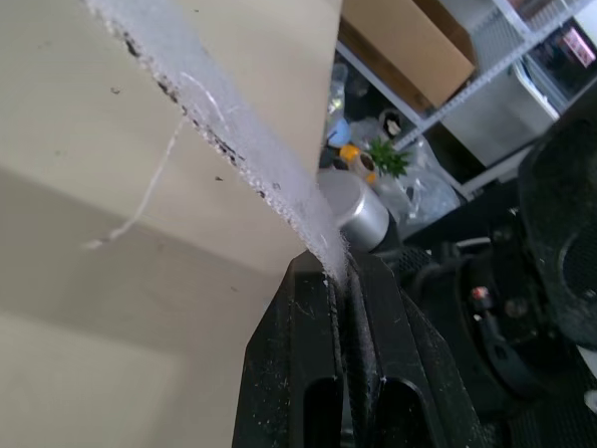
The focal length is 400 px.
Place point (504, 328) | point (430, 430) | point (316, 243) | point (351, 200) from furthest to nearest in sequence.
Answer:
point (351, 200), point (504, 328), point (316, 243), point (430, 430)

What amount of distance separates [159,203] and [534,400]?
0.518ft

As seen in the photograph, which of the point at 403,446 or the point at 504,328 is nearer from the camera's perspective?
the point at 403,446

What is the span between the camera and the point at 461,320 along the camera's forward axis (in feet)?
0.525

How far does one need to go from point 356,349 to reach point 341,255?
0.87 inches

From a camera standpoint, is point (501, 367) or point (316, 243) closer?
point (316, 243)

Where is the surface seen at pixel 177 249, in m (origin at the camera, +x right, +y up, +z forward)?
(-0.032, -0.007, 0.104)

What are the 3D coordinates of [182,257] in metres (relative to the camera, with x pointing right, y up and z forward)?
(-0.031, -0.009, 0.103)

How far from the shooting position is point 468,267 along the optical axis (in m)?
0.170

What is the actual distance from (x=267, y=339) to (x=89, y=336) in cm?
4.7

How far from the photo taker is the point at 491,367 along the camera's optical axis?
15.3 centimetres

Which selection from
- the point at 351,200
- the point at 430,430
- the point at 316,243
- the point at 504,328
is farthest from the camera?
the point at 351,200

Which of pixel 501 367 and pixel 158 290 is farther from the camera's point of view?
pixel 501 367

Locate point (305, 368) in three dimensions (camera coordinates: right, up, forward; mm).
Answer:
(1, -22, 61)

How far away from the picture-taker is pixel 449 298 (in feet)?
0.552

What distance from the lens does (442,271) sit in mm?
182

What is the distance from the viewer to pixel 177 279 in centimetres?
10.0

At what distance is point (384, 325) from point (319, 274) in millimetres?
17

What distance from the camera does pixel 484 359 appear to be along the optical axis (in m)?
0.154

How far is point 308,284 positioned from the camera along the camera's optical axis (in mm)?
75

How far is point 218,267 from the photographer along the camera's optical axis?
0.107 meters
